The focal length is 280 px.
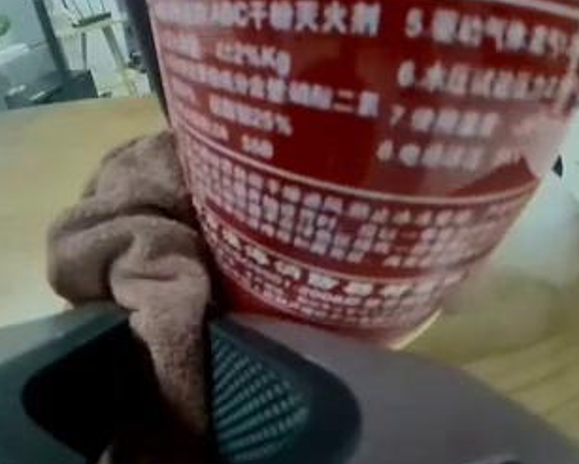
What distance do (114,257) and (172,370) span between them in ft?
0.137

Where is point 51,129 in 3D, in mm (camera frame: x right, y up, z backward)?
(-356, 145, -310)

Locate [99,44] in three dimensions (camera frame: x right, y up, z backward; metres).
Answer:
(-1.555, 1.611, -1.704)

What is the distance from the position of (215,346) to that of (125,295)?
34 millimetres

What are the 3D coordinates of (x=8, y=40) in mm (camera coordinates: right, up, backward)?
(-1161, 797, -619)

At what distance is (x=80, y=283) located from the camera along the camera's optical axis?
0.283ft

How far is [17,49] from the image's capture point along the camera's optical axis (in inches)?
24.49

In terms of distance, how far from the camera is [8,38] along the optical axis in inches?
24.23

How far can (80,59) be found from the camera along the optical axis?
1346 mm

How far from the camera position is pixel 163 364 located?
8.1cm

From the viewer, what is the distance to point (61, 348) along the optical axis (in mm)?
59

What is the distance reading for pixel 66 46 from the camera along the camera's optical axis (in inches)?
47.18

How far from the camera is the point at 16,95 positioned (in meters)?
0.919

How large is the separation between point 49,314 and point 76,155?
0.218 metres

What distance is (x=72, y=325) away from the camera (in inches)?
2.83
